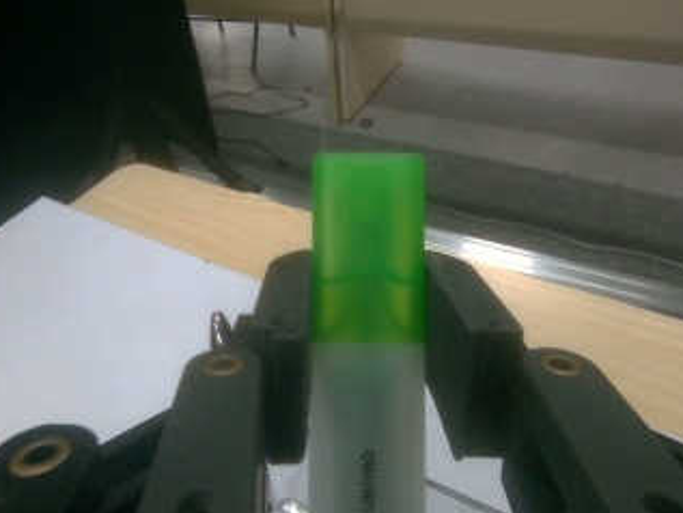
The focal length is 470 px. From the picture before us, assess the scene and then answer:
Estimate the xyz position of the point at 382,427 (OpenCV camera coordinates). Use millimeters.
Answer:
(7, 29, 79)

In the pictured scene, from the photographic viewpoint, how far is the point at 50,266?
1.181 ft

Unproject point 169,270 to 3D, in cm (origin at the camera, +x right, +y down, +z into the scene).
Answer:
(-13.1, 1.1, 35.0)

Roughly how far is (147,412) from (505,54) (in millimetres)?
2205

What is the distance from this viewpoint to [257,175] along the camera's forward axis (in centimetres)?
155.9

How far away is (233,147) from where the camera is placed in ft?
5.497

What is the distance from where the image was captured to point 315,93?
1.898 metres

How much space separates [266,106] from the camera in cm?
185.1

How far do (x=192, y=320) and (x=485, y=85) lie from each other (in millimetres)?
1860

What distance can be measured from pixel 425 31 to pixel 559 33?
0.370 meters

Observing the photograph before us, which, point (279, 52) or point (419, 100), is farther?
point (279, 52)

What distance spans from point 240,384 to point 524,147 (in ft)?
5.549

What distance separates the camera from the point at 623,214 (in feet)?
4.434

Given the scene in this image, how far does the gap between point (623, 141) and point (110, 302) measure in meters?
1.724

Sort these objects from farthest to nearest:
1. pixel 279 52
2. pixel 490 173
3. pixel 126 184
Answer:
pixel 279 52
pixel 490 173
pixel 126 184

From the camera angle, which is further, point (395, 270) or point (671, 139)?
point (671, 139)

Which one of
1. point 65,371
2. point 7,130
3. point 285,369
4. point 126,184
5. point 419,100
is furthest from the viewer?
point 419,100

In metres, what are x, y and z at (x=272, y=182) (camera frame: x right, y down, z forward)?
(-0.227, -0.243, 1.529)

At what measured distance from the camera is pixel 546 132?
1.639 metres

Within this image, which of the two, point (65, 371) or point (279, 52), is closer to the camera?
point (65, 371)

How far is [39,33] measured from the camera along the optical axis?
1.032m

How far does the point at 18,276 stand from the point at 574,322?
0.411 metres

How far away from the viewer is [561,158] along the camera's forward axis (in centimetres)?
154.1
